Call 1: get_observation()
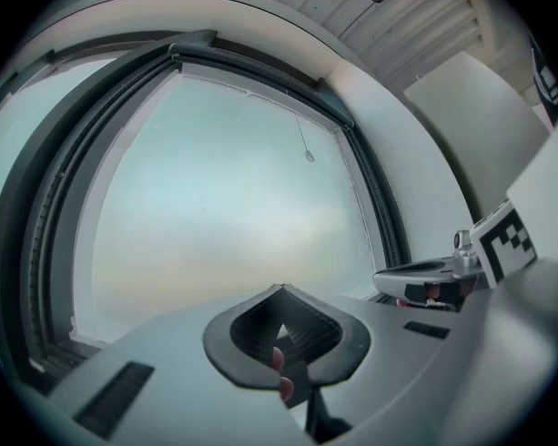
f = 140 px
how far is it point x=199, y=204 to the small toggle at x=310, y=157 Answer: 37.8 cm.
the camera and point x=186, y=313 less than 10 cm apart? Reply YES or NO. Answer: NO.
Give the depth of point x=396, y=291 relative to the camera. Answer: 10.8 cm.
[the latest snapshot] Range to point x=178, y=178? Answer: 21.5 cm.
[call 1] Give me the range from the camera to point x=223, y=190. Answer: 25.5 cm.
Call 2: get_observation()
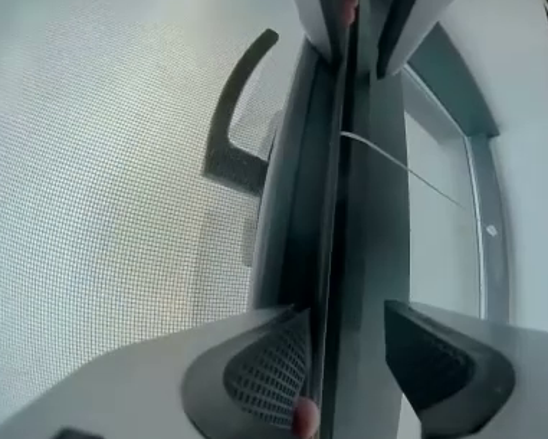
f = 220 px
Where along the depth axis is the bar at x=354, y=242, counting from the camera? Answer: 10.8 cm.
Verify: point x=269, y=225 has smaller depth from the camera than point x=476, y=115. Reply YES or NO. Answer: YES.
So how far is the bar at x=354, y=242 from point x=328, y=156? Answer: 5.0 cm.
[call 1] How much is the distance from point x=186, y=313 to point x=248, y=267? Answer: 12.4 cm.
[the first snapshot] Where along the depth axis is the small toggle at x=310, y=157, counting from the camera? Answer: 43.7 cm.
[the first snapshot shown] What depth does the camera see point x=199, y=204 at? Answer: 22.5 cm.
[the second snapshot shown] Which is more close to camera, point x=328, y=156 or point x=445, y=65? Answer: Point x=328, y=156.
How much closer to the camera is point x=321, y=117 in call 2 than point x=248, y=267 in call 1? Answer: 11.6 cm.
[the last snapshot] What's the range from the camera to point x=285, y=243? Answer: 10.5 cm.
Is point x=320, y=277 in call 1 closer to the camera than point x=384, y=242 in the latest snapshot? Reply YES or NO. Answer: NO.
